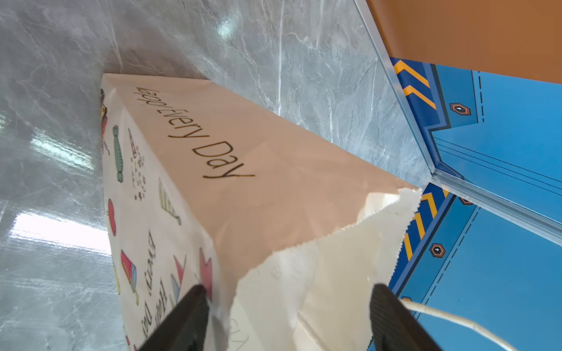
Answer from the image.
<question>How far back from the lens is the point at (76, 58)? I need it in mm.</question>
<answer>approximately 247 millimetres</answer>
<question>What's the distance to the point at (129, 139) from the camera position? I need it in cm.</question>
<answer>approximately 17.4 centimetres</answer>
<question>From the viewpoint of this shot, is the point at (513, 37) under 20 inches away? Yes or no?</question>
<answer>yes</answer>
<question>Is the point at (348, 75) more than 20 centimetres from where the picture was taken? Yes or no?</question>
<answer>yes</answer>
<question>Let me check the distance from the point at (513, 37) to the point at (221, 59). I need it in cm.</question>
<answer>approximately 39.4 centimetres</answer>
